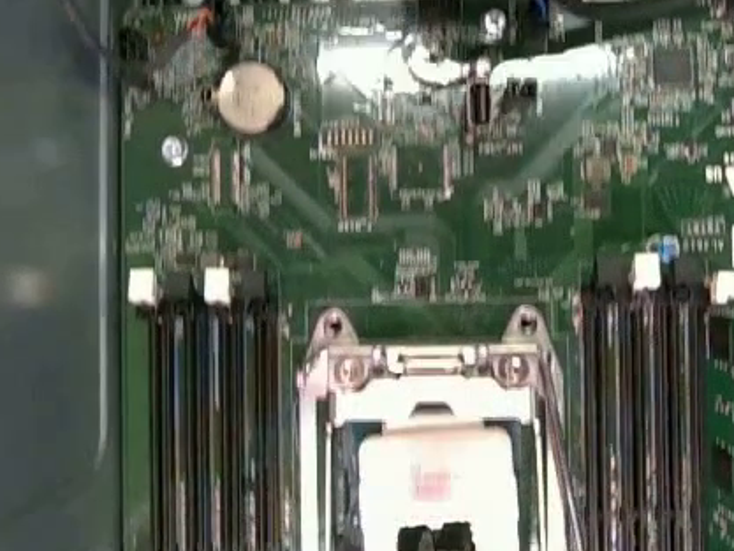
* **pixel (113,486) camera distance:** 0.202 metres
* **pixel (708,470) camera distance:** 0.189 metres
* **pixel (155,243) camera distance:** 0.207 metres
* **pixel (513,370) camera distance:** 0.196 metres
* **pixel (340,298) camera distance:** 0.204 metres
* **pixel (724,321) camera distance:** 0.180 metres
